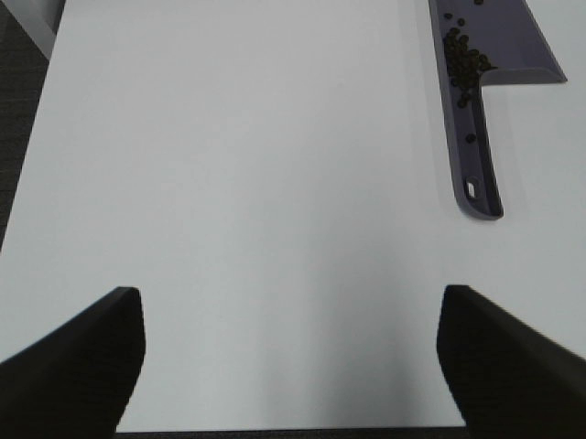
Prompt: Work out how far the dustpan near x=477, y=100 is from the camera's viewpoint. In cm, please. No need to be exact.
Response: 42 centimetres

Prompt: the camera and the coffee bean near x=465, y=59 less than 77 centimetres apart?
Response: yes

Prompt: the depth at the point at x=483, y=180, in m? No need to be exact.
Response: 0.39 metres

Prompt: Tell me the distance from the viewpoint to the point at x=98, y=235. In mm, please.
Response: 382 millimetres

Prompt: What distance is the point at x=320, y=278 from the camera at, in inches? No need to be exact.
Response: 14 inches

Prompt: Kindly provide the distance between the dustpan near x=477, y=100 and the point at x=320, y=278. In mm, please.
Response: 220 millimetres

